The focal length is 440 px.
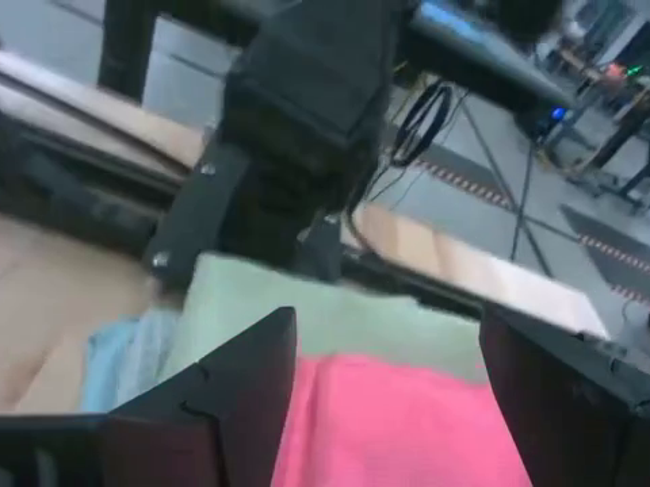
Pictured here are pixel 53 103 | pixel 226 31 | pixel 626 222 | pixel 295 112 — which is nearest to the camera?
pixel 295 112

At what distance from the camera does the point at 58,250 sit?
0.268 metres

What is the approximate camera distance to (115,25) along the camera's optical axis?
4.118 ft

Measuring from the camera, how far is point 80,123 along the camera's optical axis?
35.4cm

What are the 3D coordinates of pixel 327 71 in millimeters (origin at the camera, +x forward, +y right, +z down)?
(211, 1, -83)

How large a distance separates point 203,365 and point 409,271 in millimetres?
312

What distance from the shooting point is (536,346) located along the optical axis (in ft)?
0.257

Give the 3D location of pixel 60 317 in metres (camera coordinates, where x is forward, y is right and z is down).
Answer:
(0.239, -0.140, 0.039)

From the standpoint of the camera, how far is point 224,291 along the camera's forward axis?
22.0 cm

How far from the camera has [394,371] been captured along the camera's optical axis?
0.200m

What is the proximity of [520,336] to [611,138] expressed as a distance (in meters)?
5.006

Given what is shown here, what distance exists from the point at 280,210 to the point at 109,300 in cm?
11.1

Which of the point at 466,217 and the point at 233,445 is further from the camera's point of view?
the point at 466,217

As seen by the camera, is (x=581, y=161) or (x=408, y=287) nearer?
(x=408, y=287)

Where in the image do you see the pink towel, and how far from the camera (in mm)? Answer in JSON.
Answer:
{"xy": [386, 421], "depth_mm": 175}

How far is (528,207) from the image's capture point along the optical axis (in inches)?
119.39

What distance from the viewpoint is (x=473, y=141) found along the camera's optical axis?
3.574 m

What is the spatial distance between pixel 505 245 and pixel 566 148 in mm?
2456
